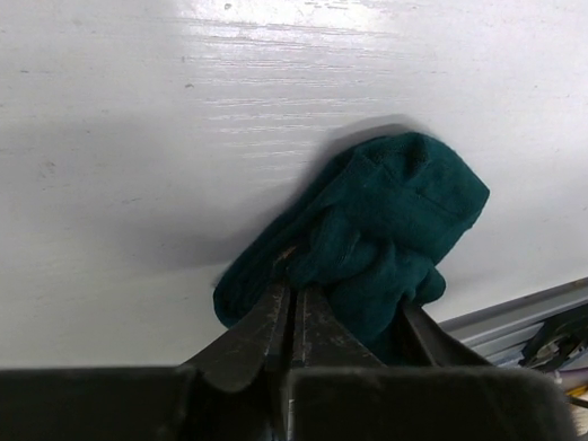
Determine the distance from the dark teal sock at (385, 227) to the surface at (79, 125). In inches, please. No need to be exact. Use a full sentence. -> A straight line from the dark teal sock at (385, 227) to the surface at (79, 125) would be 4 inches long.
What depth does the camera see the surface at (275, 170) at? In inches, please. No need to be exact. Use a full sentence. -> The camera is separated from the surface at (275, 170) by 5 inches.
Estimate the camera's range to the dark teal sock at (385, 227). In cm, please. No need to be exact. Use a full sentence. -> The dark teal sock at (385, 227) lies at roughly 15 centimetres from the camera.
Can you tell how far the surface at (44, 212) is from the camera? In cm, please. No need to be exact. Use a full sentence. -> The surface at (44, 212) has a depth from the camera of 11 centimetres.
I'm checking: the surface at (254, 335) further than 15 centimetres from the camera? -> no
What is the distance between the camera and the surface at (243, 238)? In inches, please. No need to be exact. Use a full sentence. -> The surface at (243, 238) appears at a camera distance of 6 inches.
